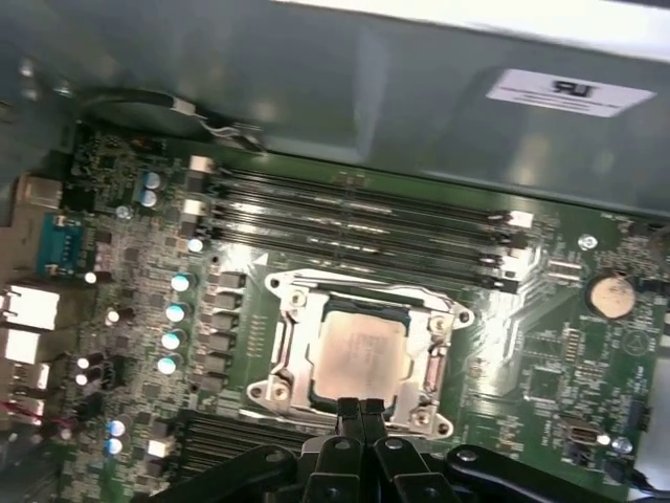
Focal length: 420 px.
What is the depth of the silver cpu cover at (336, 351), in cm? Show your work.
Actual size ≈ 8.3 cm
Endpoints: (274, 341), (443, 369)
Size in the image = √((443 - 274)² + (369 - 341)²) = 171 px
Distance from the camera = focal length × actual size / size in the image = 420 × 8.3 / 171 = 20.4 cm
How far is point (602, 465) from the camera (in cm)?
20.2
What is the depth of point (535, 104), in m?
0.100
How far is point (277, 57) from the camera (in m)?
0.106
